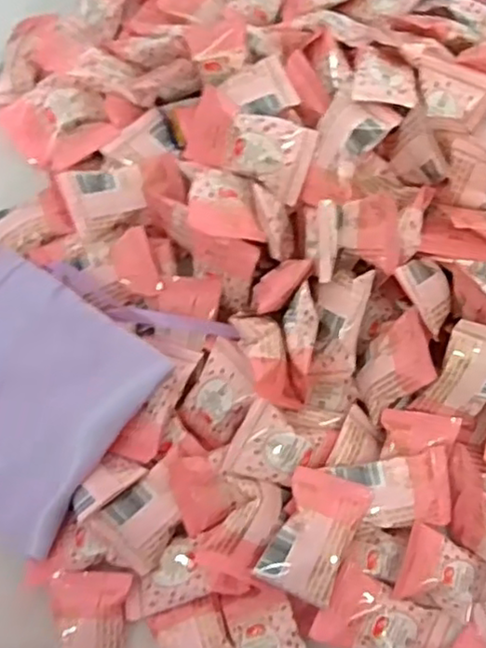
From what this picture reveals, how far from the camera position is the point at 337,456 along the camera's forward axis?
34.2cm

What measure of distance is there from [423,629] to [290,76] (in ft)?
1.05

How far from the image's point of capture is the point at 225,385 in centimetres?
36.3

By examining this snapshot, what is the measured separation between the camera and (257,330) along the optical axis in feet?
1.15

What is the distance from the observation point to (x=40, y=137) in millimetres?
467

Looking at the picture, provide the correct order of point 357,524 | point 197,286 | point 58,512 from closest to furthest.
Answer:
point 357,524 < point 58,512 < point 197,286

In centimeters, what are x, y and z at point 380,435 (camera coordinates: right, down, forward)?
(7.7, 6.2, 35.3)

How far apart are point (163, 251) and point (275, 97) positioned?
11.0 cm

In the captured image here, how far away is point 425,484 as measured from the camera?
1.076 ft

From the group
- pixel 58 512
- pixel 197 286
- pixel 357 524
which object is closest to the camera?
pixel 357 524

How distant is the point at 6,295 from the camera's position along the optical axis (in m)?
0.41

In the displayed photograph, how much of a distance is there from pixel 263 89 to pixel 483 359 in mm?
200

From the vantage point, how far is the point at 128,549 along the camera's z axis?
345 millimetres

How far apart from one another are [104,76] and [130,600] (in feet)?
0.99

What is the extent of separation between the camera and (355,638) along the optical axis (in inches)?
12.27

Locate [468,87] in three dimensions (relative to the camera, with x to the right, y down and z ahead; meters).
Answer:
(0.129, -0.132, 0.373)

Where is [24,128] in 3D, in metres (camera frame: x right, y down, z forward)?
(-0.139, -0.124, 0.479)

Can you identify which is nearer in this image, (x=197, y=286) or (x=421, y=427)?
(x=421, y=427)

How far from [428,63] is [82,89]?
0.717 ft

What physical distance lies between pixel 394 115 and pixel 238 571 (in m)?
0.26

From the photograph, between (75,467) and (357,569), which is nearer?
(357,569)

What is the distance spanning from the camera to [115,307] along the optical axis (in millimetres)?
408

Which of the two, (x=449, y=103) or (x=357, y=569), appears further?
(x=449, y=103)
